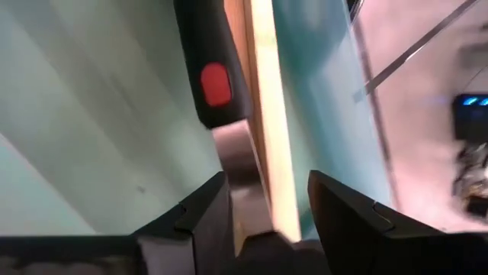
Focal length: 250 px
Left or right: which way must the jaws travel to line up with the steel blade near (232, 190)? left
